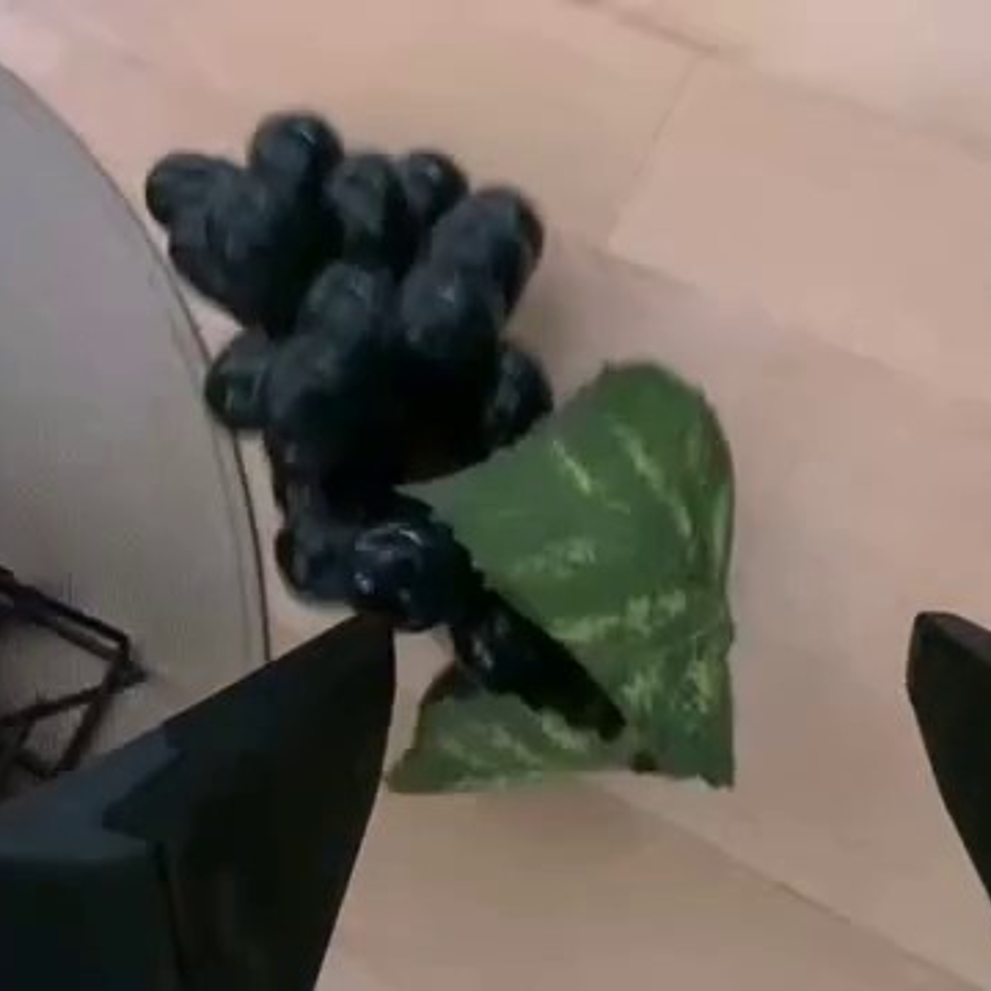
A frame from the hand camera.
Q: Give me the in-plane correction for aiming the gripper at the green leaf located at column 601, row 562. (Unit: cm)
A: 1cm to the left; 1cm up.
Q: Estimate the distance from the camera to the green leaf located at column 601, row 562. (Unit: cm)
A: 11cm.
